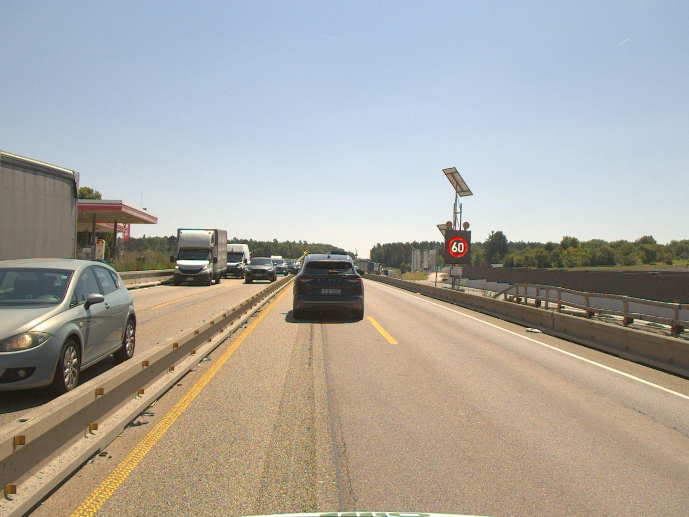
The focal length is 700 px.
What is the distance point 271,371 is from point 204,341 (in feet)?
5.97

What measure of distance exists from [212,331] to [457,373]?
4.42m

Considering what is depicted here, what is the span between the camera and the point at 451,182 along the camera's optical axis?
36.9 metres

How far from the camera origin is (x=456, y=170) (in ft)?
118

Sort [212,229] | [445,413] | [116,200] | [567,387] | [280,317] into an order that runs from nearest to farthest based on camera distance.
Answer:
[445,413]
[567,387]
[280,317]
[212,229]
[116,200]

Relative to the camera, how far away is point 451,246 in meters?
35.7

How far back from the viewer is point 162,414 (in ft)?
22.2

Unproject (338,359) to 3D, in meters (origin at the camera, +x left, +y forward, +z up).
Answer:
(0.09, 10.60, -1.46)

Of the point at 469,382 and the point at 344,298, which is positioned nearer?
the point at 469,382

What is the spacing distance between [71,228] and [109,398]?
10423mm

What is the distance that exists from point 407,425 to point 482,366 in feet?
12.9

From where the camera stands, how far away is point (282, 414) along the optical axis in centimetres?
687

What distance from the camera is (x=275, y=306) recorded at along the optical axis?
22.2 meters

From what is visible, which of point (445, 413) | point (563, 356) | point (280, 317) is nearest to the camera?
point (445, 413)

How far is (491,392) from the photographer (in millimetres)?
7960

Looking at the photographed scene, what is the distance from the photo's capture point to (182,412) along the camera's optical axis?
6754 millimetres

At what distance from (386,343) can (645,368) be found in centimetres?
426

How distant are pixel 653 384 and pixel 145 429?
641 cm

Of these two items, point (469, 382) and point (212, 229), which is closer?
point (469, 382)

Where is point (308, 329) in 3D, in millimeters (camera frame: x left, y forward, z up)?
(755, 14855, -1453)

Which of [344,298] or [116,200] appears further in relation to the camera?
[116,200]

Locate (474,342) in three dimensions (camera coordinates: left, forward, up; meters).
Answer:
(-2.43, 12.99, -1.49)

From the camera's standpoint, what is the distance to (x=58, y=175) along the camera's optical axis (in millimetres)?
14260
